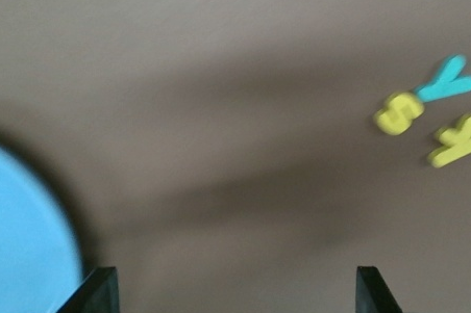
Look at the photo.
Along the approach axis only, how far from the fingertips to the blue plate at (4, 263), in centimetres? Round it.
9 cm
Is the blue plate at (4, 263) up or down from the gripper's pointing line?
Down
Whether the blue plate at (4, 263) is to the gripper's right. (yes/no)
No
